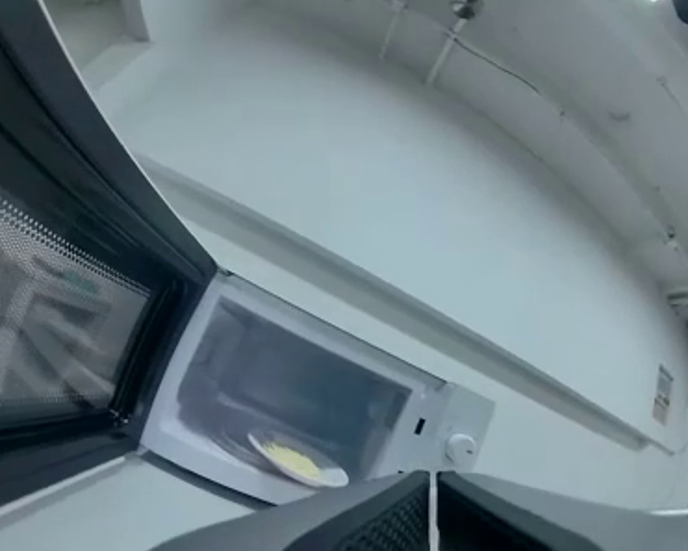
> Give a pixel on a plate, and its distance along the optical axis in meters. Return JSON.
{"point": [290, 461], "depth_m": 0.31}
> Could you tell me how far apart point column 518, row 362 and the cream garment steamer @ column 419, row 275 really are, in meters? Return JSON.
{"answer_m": null}
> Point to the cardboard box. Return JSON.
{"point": null}
